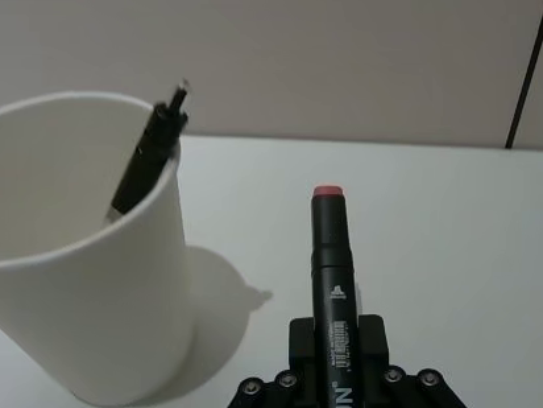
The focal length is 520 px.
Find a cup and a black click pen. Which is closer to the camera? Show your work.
Cup: at (5, 205), depth ≈ 19.6 cm
Black click pen: at (166, 120), depth ≈ 15.9 cm
Compare the depths: 15.9 < 19.6
Closer to the camera: black click pen
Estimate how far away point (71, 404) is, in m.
0.23
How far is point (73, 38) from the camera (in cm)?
32.2
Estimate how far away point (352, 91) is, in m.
0.33
